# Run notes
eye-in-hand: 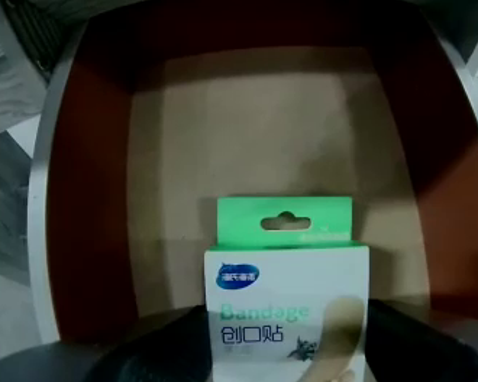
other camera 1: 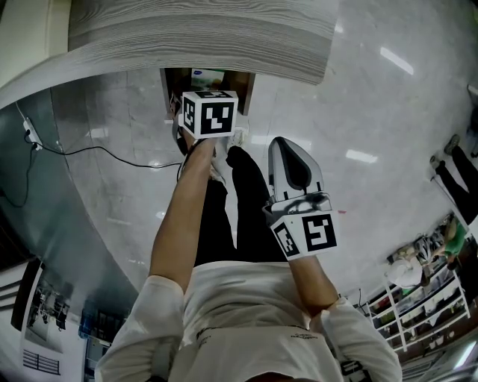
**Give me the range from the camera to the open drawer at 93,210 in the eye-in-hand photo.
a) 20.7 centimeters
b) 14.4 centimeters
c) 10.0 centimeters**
c) 10.0 centimeters

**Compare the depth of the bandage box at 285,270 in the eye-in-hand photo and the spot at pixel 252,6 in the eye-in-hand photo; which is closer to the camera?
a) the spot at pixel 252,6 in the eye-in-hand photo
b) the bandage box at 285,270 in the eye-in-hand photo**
b) the bandage box at 285,270 in the eye-in-hand photo

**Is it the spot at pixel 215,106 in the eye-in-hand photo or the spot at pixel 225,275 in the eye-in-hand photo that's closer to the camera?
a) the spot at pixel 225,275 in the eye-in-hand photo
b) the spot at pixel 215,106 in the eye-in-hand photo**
a) the spot at pixel 225,275 in the eye-in-hand photo

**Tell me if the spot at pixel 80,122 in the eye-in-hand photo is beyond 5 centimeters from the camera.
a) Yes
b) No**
a) Yes

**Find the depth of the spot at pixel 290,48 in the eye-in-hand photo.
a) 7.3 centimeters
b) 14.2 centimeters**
b) 14.2 centimeters

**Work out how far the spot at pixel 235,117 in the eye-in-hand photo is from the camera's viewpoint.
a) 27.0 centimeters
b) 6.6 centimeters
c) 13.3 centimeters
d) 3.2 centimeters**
c) 13.3 centimeters

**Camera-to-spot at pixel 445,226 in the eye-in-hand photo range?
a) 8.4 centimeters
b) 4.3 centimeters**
a) 8.4 centimeters

